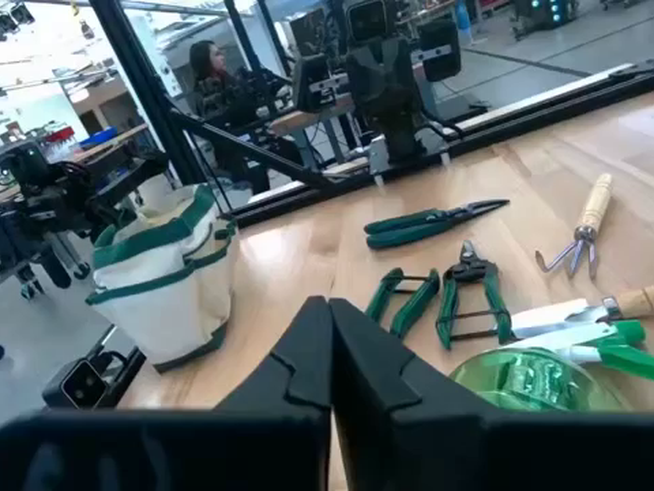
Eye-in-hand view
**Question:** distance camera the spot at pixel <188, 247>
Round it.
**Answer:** 17 inches

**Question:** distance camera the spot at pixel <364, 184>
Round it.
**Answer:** 29 inches

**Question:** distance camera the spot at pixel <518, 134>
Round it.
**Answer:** 27 inches

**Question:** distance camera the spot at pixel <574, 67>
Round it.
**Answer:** 160 inches

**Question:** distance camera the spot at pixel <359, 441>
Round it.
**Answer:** 3 inches

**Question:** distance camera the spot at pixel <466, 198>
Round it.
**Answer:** 22 inches

